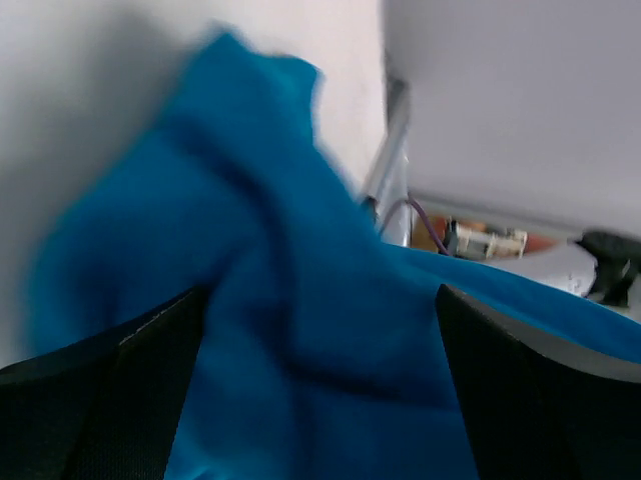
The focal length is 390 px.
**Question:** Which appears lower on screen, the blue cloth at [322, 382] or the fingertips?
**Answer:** the blue cloth at [322, 382]

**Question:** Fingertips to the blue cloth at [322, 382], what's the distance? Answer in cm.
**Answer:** 3.4

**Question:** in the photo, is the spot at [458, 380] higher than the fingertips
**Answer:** no

